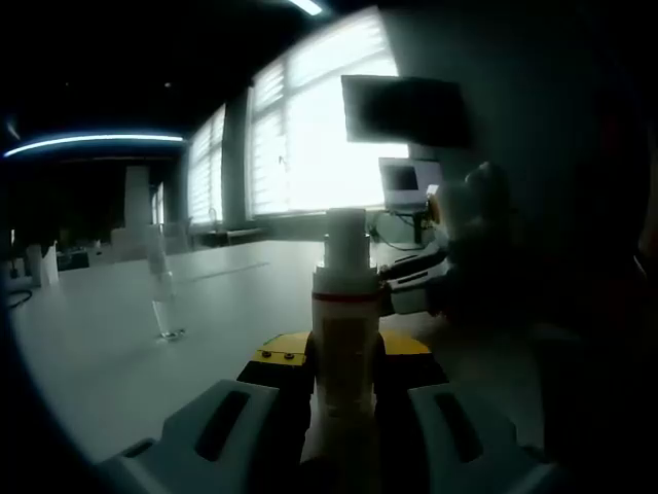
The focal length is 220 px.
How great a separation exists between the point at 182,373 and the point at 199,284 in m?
0.311

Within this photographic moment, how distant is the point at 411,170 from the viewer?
0.937 meters

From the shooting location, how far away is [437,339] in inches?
6.50

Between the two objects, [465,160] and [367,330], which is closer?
[367,330]

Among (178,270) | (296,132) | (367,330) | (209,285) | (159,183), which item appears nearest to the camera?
(367,330)

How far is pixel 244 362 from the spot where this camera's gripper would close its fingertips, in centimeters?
9.4

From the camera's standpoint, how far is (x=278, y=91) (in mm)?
1867

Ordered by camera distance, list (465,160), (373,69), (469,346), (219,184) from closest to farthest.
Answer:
(469,346) → (465,160) → (373,69) → (219,184)

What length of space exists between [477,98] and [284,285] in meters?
1.221

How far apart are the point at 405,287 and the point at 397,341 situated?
3.40 inches

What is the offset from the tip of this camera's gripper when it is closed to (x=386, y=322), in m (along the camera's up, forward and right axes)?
(-0.036, 0.089, 0.056)

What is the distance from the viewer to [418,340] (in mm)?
168

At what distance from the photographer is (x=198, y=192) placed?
306.4 centimetres

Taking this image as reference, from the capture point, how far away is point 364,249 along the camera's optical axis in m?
0.089

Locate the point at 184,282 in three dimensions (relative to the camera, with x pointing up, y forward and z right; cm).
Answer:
(-9.5, 39.8, -33.5)

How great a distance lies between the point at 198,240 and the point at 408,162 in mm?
2385

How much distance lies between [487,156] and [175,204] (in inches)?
193.28

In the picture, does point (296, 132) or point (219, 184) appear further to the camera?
point (219, 184)

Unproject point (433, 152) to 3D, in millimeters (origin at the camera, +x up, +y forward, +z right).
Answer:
(448, 984, 506)

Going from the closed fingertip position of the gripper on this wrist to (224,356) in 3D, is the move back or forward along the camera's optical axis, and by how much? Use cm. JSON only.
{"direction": "forward", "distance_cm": 3.2}

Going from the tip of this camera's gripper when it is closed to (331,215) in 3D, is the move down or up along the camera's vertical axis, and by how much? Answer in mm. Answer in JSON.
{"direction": "up", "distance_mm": 60}

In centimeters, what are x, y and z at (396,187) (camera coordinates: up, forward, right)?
(23.0, 92.2, 27.0)

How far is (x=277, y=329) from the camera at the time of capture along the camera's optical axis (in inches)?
8.37

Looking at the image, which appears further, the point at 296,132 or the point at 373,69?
the point at 296,132

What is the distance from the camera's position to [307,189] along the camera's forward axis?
1.725 meters

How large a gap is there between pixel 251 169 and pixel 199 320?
2.263 meters

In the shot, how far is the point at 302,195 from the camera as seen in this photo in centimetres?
176.5
